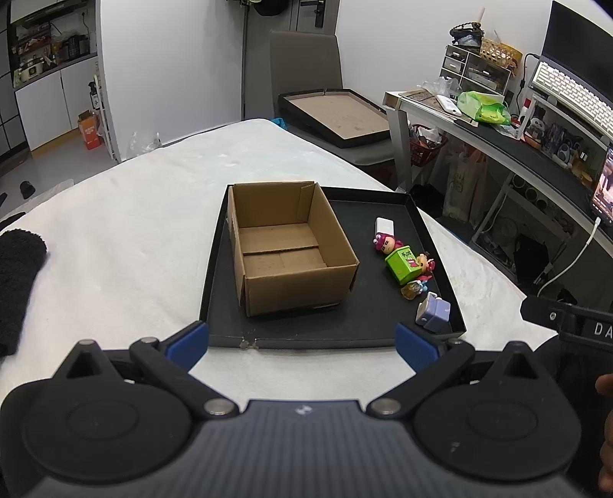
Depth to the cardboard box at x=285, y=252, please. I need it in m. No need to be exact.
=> 0.49 m
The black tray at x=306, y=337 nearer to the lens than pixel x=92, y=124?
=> yes
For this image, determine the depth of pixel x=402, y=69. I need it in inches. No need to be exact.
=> 35 in
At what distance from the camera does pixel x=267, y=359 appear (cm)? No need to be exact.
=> 36 cm
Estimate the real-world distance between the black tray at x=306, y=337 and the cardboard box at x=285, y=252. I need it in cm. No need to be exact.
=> 16 cm
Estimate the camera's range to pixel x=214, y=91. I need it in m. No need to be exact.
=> 1.57 m
